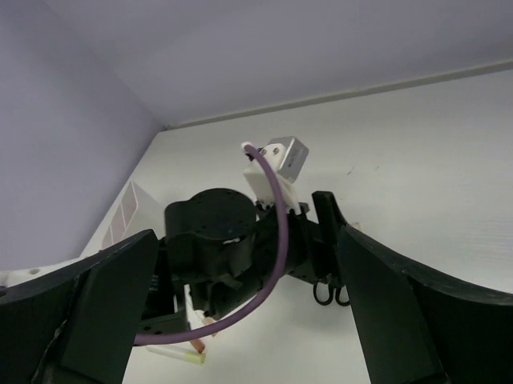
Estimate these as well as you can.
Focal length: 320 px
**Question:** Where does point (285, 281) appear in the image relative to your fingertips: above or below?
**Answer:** below

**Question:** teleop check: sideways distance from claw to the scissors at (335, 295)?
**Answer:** right 106 mm

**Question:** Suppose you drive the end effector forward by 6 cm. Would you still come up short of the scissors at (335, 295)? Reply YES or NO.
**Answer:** YES

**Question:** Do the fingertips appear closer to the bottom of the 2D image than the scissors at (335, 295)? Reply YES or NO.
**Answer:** NO

